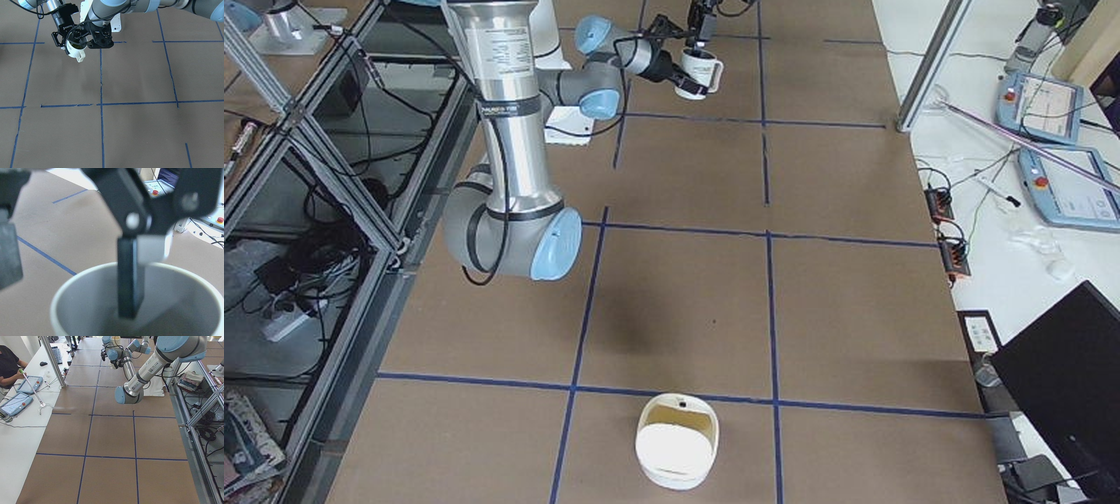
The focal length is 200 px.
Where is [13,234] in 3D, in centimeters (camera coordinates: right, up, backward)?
(-5.0, 0.9, -10.2)

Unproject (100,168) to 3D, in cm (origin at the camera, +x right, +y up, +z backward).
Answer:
(-0.4, 3.1, -7.4)

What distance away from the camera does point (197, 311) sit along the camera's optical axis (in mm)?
113

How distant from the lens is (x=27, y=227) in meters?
0.586

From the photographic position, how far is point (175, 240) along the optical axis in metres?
0.650

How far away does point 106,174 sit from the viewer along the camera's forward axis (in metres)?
0.076

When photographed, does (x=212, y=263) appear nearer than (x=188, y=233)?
Yes

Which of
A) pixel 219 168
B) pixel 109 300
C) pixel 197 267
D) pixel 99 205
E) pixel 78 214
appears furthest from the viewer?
pixel 99 205

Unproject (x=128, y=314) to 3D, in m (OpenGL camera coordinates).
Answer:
(0.008, -0.033, -0.104)

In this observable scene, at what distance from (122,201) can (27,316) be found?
1.187 feet

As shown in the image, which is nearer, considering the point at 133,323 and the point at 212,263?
the point at 133,323

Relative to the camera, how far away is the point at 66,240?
56.6 centimetres

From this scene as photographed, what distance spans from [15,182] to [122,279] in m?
0.067

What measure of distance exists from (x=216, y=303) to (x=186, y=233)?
24.52 inches

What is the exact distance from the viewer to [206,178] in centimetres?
6.4

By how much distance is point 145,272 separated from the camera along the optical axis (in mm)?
131

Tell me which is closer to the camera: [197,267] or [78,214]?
[197,267]

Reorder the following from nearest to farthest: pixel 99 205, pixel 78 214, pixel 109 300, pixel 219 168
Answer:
pixel 219 168 → pixel 109 300 → pixel 78 214 → pixel 99 205

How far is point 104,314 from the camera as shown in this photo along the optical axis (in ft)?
0.442

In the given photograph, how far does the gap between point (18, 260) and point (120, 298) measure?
2.24 inches

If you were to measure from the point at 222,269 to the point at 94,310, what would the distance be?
0.547 m

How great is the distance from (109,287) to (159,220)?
2.79 inches

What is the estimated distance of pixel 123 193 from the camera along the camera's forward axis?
78 millimetres
